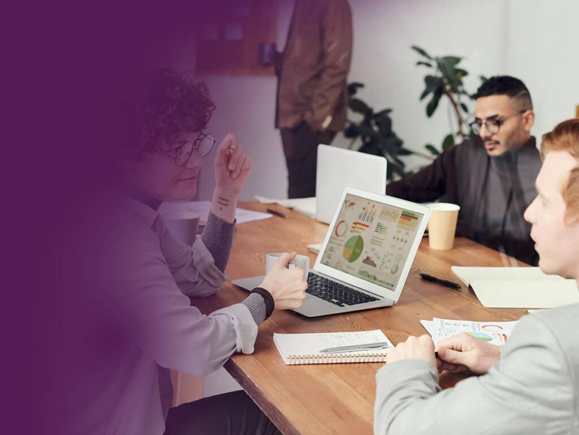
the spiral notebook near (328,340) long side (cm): 22
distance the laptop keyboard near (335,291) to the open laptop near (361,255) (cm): 12
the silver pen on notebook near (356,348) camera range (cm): 197
